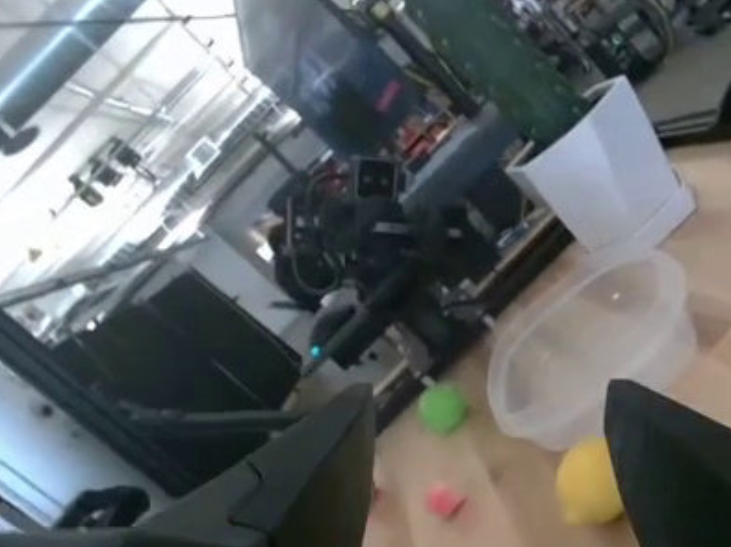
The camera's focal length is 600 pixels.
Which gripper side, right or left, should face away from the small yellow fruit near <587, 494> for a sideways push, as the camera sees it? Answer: left
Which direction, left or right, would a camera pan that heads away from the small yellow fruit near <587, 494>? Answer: left
